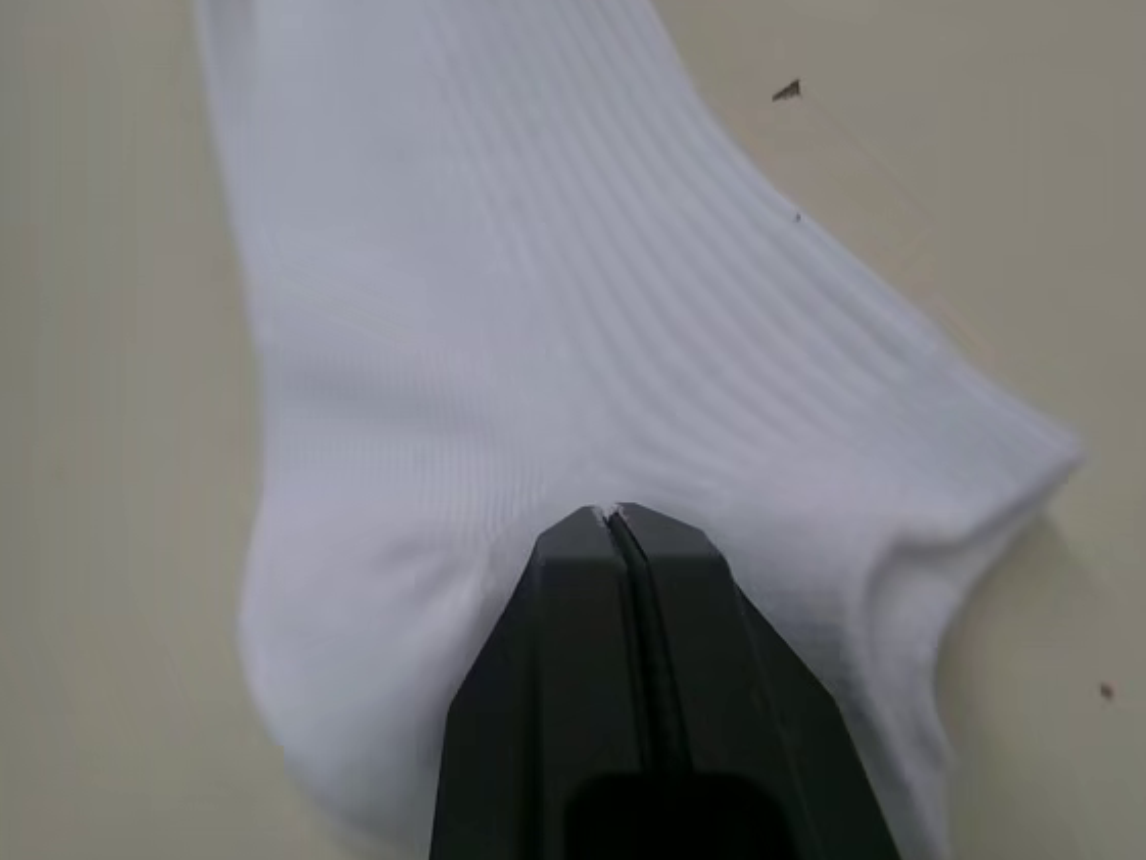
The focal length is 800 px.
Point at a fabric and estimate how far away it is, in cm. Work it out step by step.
Location: (538, 303)
Opposite edges: (266, 409), (1028, 409)
Size in pixels = 1028 - 266 = 762 px
Real size ≈ 10.1 cm
Depth = focal length × real size / size in pixels = 800 × 10.1 / 762 = 10.6 cm
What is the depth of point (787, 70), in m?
0.14
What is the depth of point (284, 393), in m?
0.12
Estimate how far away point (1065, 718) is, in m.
0.09
